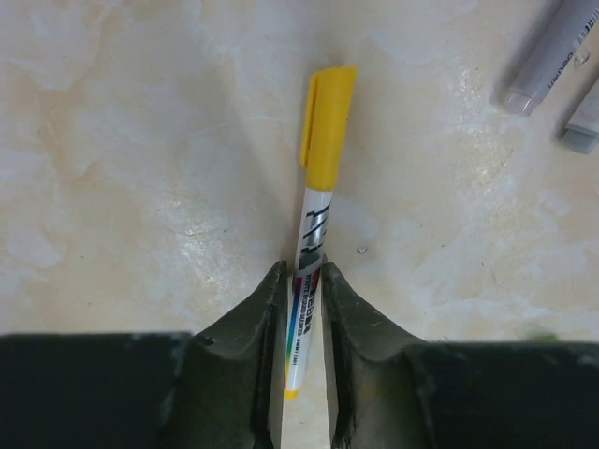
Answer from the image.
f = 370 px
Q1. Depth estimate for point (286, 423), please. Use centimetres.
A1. 18.3

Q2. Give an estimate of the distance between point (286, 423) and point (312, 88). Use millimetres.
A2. 159

